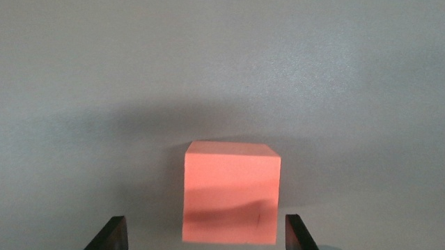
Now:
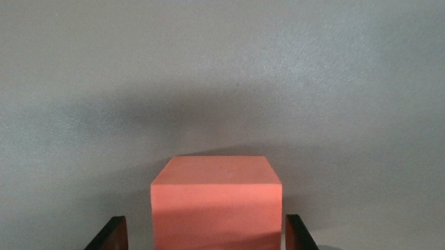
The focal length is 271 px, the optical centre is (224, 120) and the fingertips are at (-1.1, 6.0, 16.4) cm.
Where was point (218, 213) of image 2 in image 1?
[233, 176]
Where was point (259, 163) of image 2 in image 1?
[262, 147]
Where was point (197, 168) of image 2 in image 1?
[215, 147]
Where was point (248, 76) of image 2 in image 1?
[256, 80]
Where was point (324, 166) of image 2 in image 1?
[312, 154]
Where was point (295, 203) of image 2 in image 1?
[287, 183]
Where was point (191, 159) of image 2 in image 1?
[208, 142]
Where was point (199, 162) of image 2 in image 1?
[215, 144]
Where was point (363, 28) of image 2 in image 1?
[346, 49]
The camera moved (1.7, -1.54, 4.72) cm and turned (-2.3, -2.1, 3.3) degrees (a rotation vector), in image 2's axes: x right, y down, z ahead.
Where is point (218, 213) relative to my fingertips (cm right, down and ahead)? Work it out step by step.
Same point in image 1: (233, 176)
Lens distortion: small
Without the rotation = (233, 176) rotated by (2.3, 2.1, -3.3) degrees = (246, 164)
Disparity in y = 164 − 213 = -49 px
Pixels from centre = 164 − 120 = 44 px
Depth = (focal length × move down − pixels from centre × move ahead) / disparity = (271 × (-1.54) − 44 × 4.72) / (-49) = (-417.34 − 207.68) / (-49) = -625.02 / (-49) = 12.8 cm
Right of the camera = (x − centre x) × depth / focal length = (218 − 224) × 12.8 / 271 = -0.3 cm
Down from the camera = (y − centre y) × depth / focal length = (213 − 120) × 12.8 / 271 = 4.4 cm
From the fingertips = (right, down, depth) − fingertips = (-0.3, 4.4, 12.8) − (-1.1, 6.0, 16.4) = (0.8, -1.6, -3.6) cm
Between the fingers? no
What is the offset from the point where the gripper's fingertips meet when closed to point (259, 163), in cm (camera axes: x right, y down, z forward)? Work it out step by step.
Same point in image 1: (262, 147)
Lens distortion: small
Without the rotation = (262, 147) rotated by (2.3, 2.1, -3.3) degrees = (273, 134)
Disparity in y = 134 − 163 = -29 px
Pixels from centre = 134 − 120 = 14 px
Depth = (focal length × move down − pixels from centre × move ahead) / disparity = (271 × (-1.54) − 14 × 4.72) / (-29) = (-417.34 − 66.08) / (-29) = -483.42 / (-29) = 16.7 cm
Right of the camera = (x − centre x) × depth / focal length = (259 − 224) × 16.7 / 271 = 2.2 cm
Down from the camera = (y − centre y) × depth / focal length = (163 − 120) × 16.7 / 271 = 2.6 cm
From the fingertips = (right, down, depth) − fingertips = (2.2, 2.6, 16.7) − (-1.1, 6.0, 16.4) = (3.3, -3.4, 0.3) cm
Between the fingers? no
